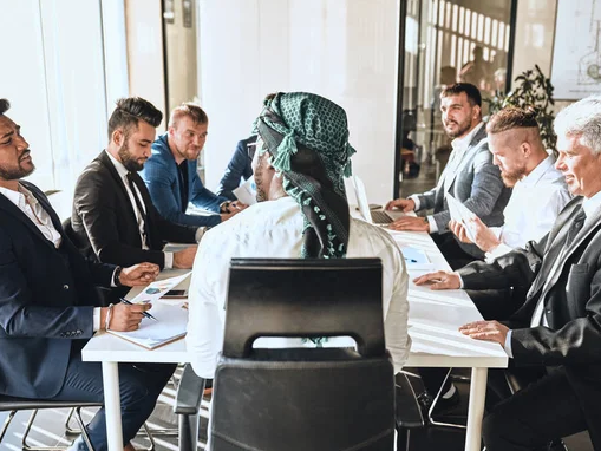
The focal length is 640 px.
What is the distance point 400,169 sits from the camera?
245 inches

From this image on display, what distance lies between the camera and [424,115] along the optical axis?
6332 mm

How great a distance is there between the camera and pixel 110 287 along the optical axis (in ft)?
9.48

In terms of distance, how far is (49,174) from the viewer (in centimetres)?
501

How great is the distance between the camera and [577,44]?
6182mm

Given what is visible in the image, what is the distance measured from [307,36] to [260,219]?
182 inches

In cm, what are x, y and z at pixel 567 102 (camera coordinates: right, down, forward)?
(264, -122, 635)

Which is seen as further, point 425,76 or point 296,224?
point 425,76

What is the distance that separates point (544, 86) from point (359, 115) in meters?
1.80

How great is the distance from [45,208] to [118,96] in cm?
390

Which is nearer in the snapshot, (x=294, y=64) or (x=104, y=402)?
(x=104, y=402)

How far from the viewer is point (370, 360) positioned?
1.31 meters

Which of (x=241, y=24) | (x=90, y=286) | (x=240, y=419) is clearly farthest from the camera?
(x=241, y=24)

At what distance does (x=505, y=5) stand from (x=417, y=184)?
1909 millimetres

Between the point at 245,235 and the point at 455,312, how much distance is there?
1036 mm

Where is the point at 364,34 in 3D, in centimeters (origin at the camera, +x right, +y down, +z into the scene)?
(58, -172, 579)

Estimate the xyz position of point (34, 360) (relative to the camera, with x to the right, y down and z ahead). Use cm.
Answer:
(-93, 47, 224)

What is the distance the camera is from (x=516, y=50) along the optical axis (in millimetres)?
6233

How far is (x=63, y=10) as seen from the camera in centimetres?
516

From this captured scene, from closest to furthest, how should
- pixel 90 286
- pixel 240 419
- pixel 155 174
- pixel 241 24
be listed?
1. pixel 240 419
2. pixel 90 286
3. pixel 155 174
4. pixel 241 24

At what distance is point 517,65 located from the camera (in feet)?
20.6

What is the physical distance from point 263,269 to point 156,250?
6.00 feet
